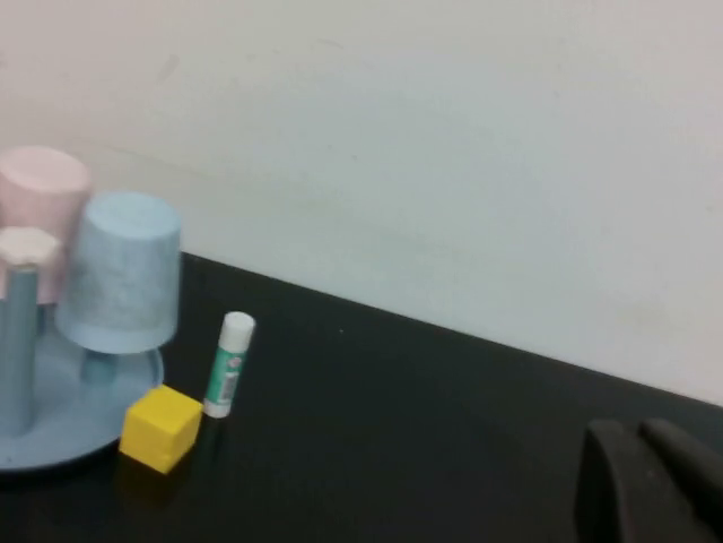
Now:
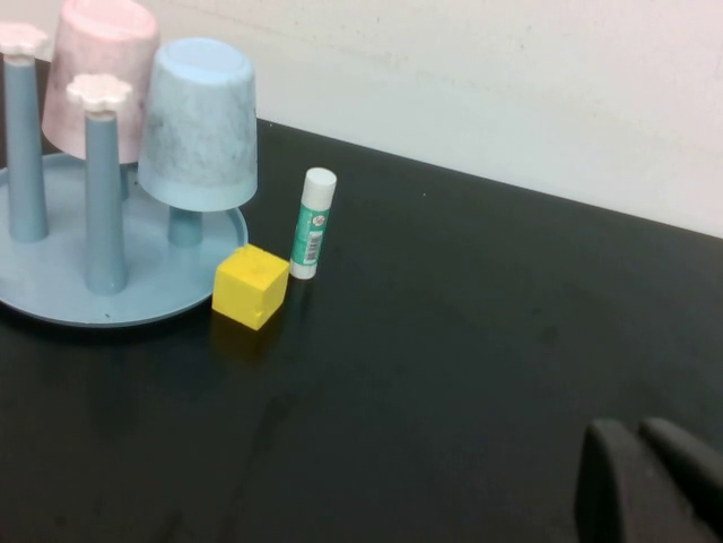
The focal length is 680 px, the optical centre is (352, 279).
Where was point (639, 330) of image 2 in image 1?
[538, 472]
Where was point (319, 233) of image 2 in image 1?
[234, 374]
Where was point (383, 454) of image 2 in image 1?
out of view
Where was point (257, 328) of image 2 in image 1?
[164, 472]
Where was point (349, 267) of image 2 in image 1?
[263, 406]
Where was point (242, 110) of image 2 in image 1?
[164, 261]
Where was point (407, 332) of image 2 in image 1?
[316, 474]
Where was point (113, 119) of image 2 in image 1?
[35, 270]
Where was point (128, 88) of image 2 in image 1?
[53, 242]
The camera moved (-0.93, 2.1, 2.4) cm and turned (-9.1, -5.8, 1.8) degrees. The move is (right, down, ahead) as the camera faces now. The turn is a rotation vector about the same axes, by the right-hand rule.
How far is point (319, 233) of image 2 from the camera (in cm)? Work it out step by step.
Match in image 1: (234, 374)
Lens distortion: small
Corrected for the turn = (234, 374) rotated by (9.1, 5.8, -1.8) degrees = (306, 267)
Shift in y = 267 − 233 = 34 px
Pixels from centre = 267 − 279 = -12 px
Depth = (focal length × move down − pixels from centre × move ahead) / shift = (680 × 2.1 − (-12) × 2.4) / 34 = (1428 − (-28.8)) / 34 = 1456.8 / 34 = 42.8 cm
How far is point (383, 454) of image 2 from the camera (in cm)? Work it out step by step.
Match in image 1: out of view, so can't triangulate
Depth ≈ 34.8 cm
